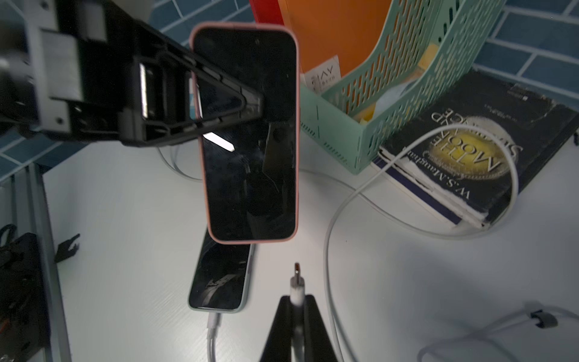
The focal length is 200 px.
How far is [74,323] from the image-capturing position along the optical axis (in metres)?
0.271

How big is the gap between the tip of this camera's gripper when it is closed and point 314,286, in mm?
164

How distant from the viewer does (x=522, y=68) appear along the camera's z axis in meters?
0.306

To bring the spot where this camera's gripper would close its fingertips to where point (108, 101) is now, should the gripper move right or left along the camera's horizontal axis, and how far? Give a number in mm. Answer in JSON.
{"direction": "left", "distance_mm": 97}

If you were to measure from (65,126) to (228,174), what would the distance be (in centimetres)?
8.7

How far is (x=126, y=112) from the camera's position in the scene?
4.61 inches

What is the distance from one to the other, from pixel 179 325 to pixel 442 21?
56.4 centimetres

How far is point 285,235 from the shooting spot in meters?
0.175

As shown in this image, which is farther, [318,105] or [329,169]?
[329,169]

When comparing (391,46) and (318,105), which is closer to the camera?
(318,105)

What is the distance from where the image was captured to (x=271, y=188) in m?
0.164

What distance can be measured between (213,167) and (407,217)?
24.7 centimetres

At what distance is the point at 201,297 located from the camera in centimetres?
25.4

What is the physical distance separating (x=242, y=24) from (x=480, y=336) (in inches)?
13.02

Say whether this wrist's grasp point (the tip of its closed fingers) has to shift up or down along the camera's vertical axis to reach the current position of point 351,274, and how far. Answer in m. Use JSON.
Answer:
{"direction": "down", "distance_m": 0.049}

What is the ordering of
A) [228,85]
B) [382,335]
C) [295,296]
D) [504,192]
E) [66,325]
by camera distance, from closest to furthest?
1. [295,296]
2. [228,85]
3. [382,335]
4. [504,192]
5. [66,325]

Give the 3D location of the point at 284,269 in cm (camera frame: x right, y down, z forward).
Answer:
(-0.8, 10.0, 26.1)

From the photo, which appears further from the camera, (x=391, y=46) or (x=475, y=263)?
(x=391, y=46)

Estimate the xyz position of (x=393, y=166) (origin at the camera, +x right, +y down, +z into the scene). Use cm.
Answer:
(14.7, -2.6, 29.1)

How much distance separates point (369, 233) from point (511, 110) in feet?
0.881

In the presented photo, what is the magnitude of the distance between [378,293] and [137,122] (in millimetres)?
265

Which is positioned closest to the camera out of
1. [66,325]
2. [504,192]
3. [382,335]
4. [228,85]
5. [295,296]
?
[295,296]

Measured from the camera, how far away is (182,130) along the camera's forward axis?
132 mm

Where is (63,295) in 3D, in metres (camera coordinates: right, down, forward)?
(-0.329, 0.148, 0.293)

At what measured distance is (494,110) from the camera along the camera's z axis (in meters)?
0.297

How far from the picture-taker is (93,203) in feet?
1.227

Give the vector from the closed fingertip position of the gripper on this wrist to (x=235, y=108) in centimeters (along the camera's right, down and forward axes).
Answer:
(-4.0, -10.1, 4.7)
